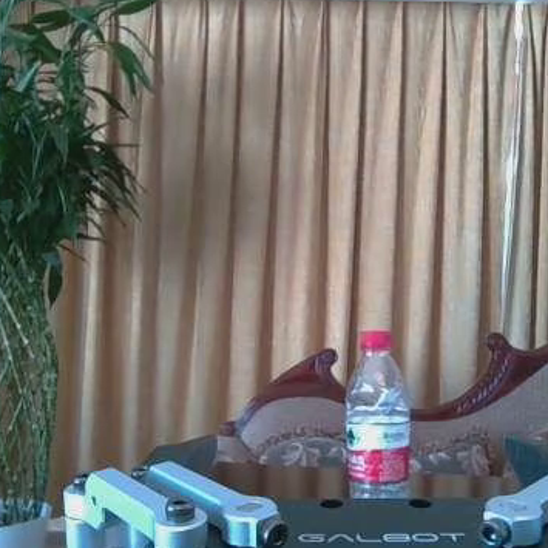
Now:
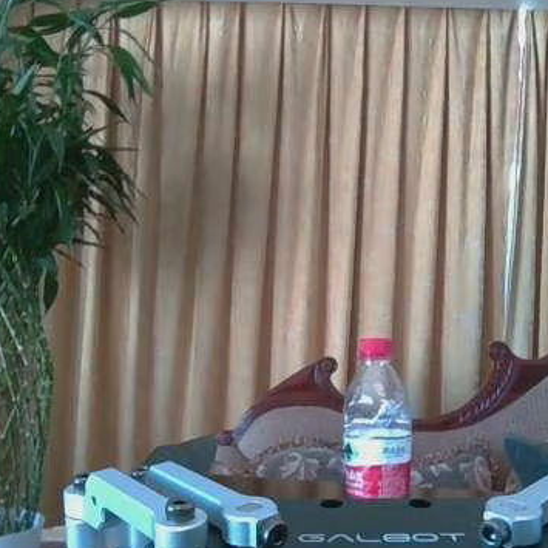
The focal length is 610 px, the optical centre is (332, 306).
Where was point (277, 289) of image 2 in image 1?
[277, 282]
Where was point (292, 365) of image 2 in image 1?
[293, 357]
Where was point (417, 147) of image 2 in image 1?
[415, 141]
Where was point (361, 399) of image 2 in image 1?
[363, 387]
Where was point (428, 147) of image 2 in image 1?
[426, 141]
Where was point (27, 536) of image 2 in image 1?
[34, 525]
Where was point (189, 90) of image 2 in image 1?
[189, 85]
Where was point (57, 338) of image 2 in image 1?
[62, 332]
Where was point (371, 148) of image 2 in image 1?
[369, 143]
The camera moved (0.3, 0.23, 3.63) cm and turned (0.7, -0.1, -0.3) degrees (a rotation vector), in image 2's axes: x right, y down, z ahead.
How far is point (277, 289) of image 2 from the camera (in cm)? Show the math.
In image 1: (277, 282)
Lens distortion: small
With the camera's turn undone = (277, 282) rotated by (-0.7, 0.1, 0.3) degrees = (278, 289)
Parallax in x = 278 - 277 = 1 px, too small to triangulate
Depth by eye ≈ 258.2 cm
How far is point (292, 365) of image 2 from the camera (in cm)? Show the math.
In image 1: (293, 357)
Lens distortion: small
With the camera's turn undone = (293, 357) rotated by (-0.7, 0.1, 0.3) degrees = (294, 364)
Parallax in x = 294 - 292 = 2 px, too small to triangulate
Depth by eye ≈ 252.0 cm
